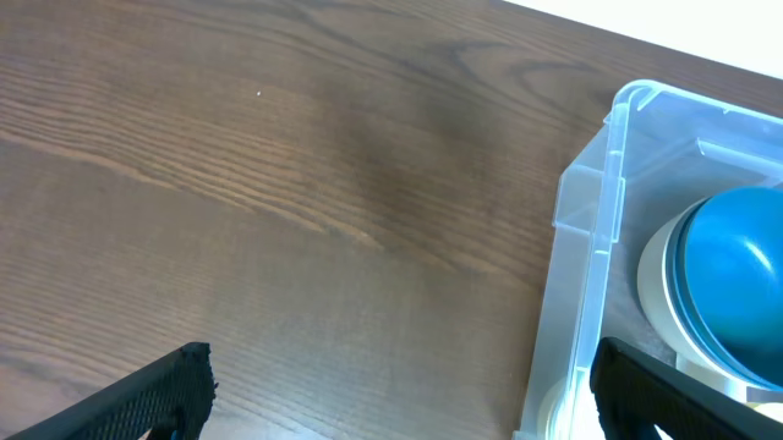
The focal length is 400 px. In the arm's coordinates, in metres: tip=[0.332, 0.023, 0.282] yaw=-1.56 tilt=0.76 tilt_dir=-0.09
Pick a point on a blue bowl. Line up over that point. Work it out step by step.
Blue bowl: at (727, 258)
Where the gripper would land: (362, 347)
Gap right in the picture ~ 0.349 m
Gap up in the picture ~ 0.085 m
Picture right, in the arm's axes = (cos(yaw), sin(yaw)) = (cos(-1.56), sin(-1.56)) = (0.011, -1.000)
Picture up, in the arm's axes = (-sin(yaw), cos(yaw)) = (1.000, 0.011)
Move = gap right * picture right + gap up * picture up = 0.349 * (0.011, -1.000) + 0.085 * (1.000, 0.011) = (0.089, -0.348) m
New position = tip + move = (0.332, 0.023) + (0.089, -0.348) = (0.421, -0.325) m
Distance to move = sqrt(0.089**2 + (-0.348)**2) = 0.359 m
Lined up already (within 0.02 m)? 0.359 >= 0.02, so no
